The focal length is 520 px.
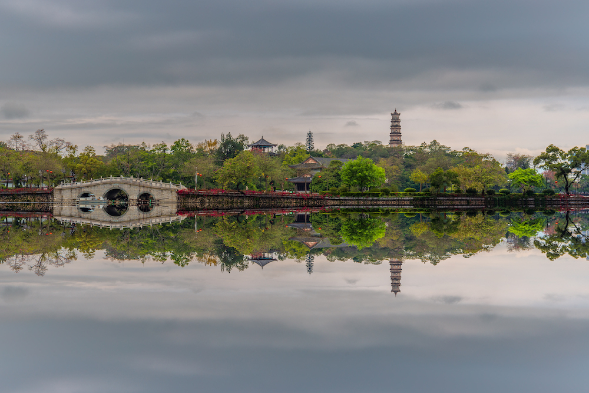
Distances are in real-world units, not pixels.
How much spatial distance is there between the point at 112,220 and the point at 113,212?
10745mm

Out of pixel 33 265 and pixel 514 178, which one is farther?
pixel 514 178

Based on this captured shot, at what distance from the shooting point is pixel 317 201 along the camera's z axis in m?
57.4

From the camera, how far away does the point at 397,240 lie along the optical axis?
78.2 feet

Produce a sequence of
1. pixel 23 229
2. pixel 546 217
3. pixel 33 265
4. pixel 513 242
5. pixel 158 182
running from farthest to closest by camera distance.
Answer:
pixel 158 182 → pixel 546 217 → pixel 23 229 → pixel 513 242 → pixel 33 265

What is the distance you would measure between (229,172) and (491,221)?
36735 millimetres

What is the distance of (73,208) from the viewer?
167 ft

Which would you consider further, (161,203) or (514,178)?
(514,178)

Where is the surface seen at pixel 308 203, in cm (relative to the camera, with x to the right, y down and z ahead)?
(153, 78, 5731)

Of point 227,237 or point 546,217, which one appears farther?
point 546,217

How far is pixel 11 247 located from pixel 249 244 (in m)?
9.44

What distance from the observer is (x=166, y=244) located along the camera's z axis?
21.6m

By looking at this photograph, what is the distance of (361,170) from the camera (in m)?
60.3

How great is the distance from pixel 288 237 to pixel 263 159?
48900 mm

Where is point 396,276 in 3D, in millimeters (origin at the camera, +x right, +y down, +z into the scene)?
(2852, 2232, 14586)

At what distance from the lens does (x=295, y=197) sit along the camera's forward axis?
56188mm

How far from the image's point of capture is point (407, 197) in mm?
58094

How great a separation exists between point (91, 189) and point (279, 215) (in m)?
20.7

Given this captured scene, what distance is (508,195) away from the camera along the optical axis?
6072 centimetres

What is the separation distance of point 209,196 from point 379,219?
2220 cm

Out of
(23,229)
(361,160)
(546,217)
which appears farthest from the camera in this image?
(361,160)

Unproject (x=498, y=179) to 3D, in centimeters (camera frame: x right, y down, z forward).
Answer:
(2732, -229, 6956)

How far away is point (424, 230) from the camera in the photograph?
2848 centimetres
